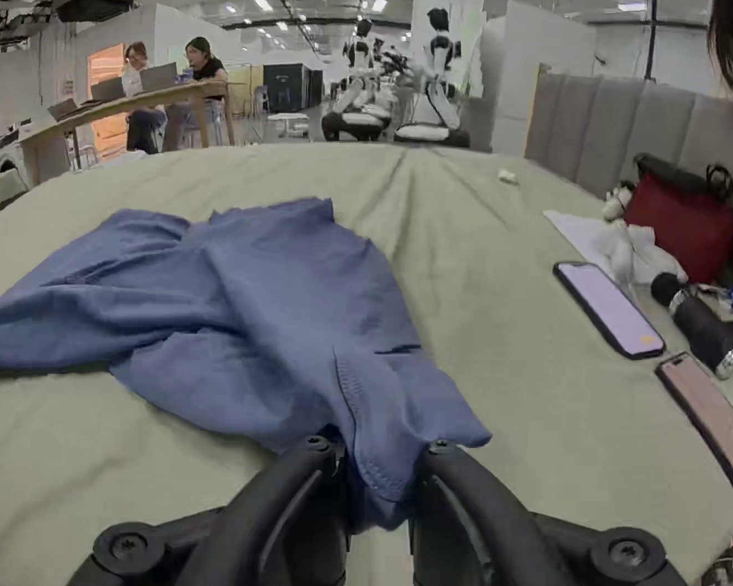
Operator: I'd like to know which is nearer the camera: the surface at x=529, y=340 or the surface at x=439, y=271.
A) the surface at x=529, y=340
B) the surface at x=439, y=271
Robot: A
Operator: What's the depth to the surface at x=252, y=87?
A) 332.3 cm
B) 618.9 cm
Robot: B
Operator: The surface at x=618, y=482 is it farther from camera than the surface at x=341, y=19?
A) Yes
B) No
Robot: B
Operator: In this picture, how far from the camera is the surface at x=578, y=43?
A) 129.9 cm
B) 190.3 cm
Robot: B
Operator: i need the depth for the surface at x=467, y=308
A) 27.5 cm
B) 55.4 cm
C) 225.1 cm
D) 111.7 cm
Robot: A
